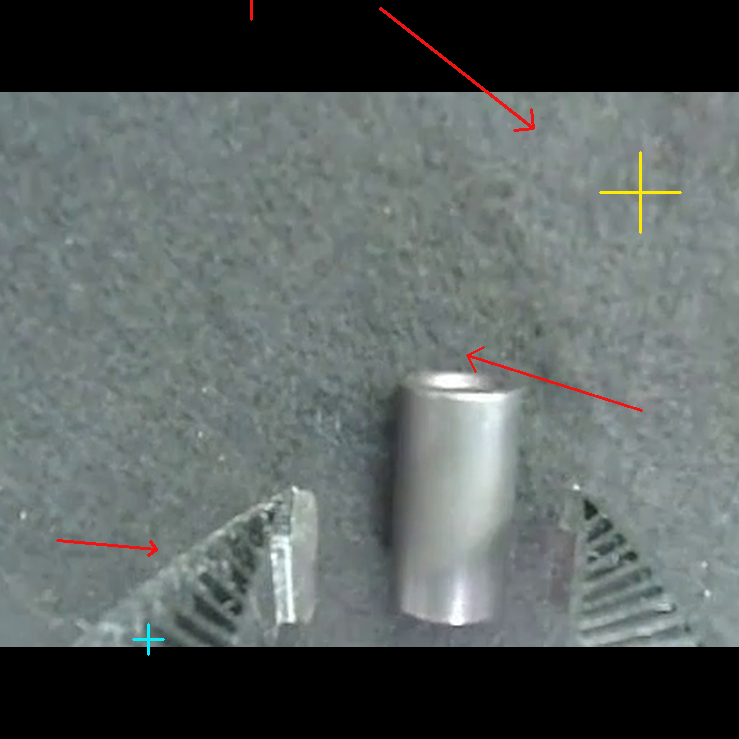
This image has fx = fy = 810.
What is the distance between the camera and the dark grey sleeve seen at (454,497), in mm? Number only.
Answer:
128
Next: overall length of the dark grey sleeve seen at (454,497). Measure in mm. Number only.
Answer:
41
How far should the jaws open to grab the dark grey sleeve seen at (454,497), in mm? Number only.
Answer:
19
